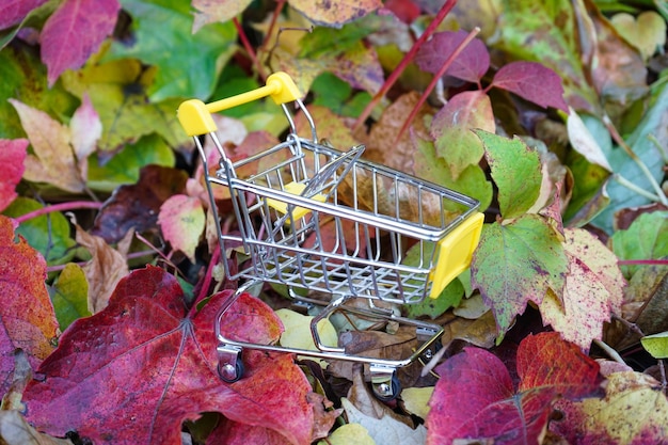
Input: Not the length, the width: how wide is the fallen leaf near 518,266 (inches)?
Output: 1.6 inches
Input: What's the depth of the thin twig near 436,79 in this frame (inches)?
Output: 17.7 inches
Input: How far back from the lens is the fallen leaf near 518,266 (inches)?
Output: 14.9 inches
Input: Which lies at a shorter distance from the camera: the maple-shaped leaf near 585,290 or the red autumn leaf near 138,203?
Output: the maple-shaped leaf
